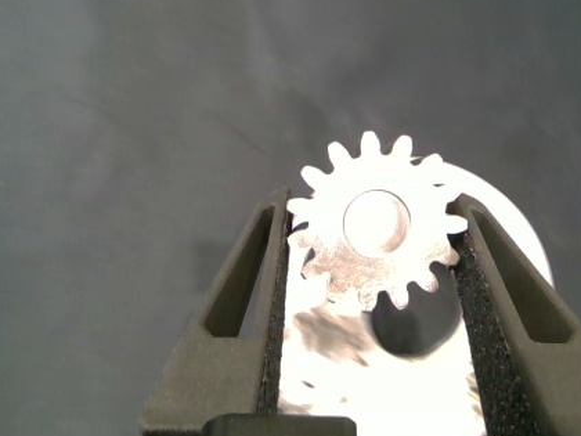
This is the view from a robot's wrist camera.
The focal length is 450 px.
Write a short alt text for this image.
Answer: A silvery toothed gear between the two fingers of a gripper, above a dark grey surface.
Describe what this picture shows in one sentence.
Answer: A shiny metal gear with a round center hole sits between two dark gripper fingers, with a bright, pale object behind it and a plain dark grey surface around them.
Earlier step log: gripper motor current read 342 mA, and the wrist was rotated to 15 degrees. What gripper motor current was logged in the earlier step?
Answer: 342 mA
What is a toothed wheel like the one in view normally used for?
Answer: Transmitting rotation between parts
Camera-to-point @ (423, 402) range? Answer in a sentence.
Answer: Its depth is about 20 centimeters.
